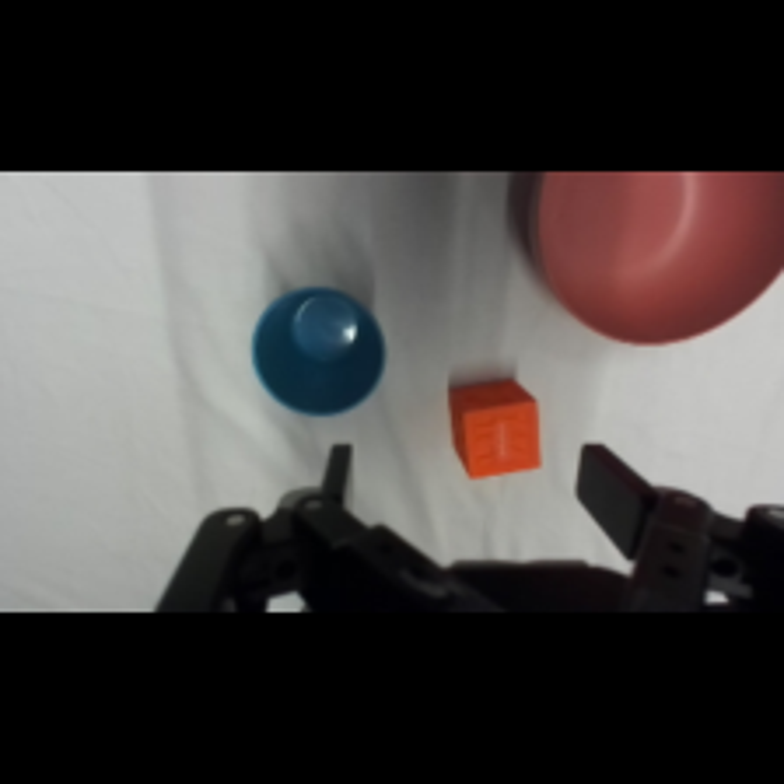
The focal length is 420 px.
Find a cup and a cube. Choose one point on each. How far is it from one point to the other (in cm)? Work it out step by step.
Cup: pixel (320, 351), depth ≈ 32.6 cm
Cube: pixel (495, 428), depth ≈ 30.6 cm
Offset across the image ≈ 14.2 cm
Depth offset = 32.6 - 30.6 = 2.0 cm
Straight-line distance = √(offset across the image² + depth offset²) = √(14.2² + 2.0²) = 14.3 cm
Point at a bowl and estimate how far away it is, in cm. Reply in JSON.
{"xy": [638, 253], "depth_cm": 31.8}
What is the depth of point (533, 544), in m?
0.404
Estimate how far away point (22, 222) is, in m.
0.287
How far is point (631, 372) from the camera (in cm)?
35.3
